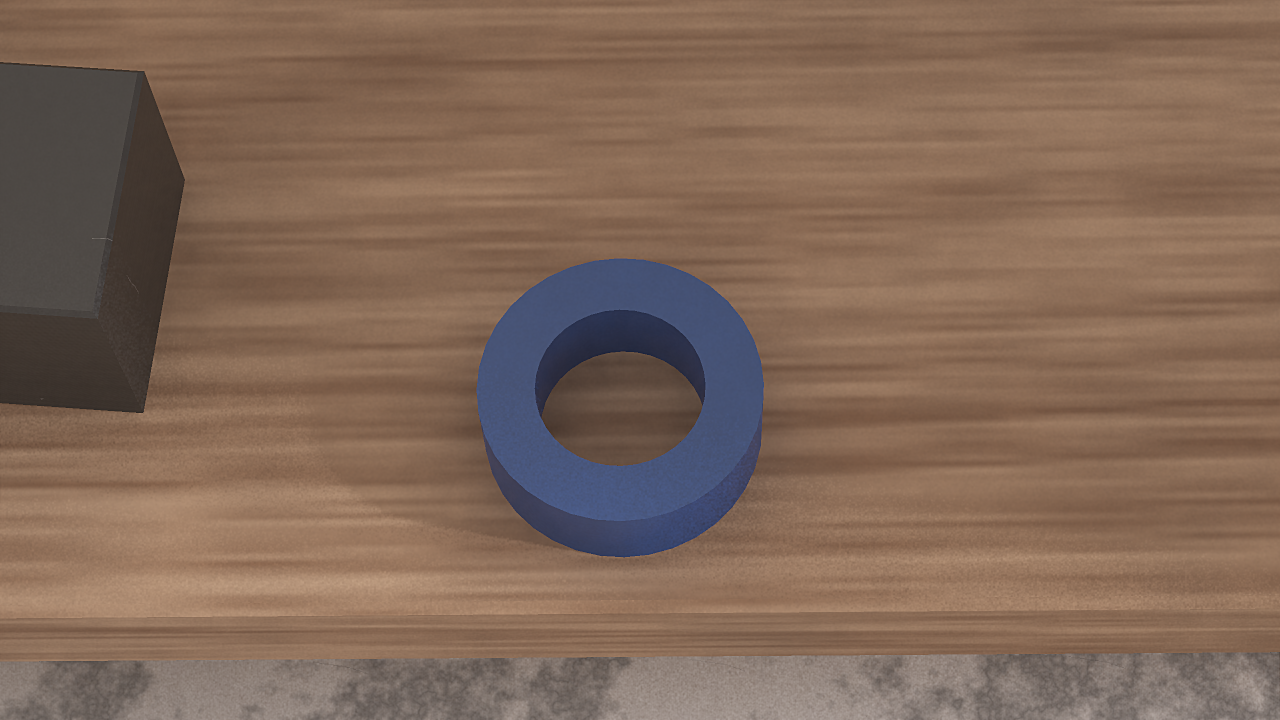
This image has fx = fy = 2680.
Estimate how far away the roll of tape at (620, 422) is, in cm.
51.3
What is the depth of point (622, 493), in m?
0.493
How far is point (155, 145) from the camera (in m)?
0.517
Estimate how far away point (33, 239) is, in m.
0.489
